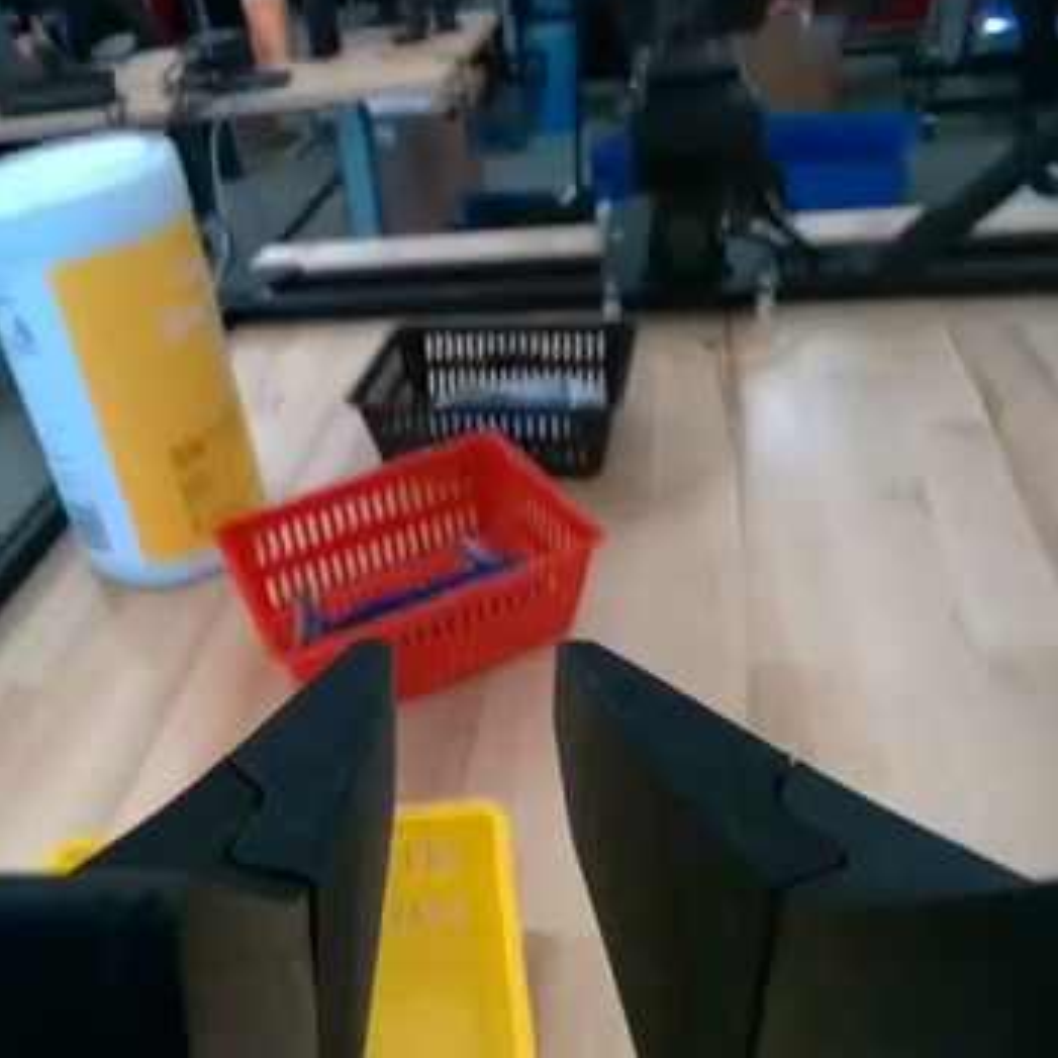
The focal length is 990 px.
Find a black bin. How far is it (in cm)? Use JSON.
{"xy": [453, 362], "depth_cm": 64.8}
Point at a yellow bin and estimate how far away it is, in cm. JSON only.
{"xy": [453, 992], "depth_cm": 32.1}
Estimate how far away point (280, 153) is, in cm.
379.3
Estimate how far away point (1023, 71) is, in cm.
349.4
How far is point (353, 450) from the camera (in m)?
0.63
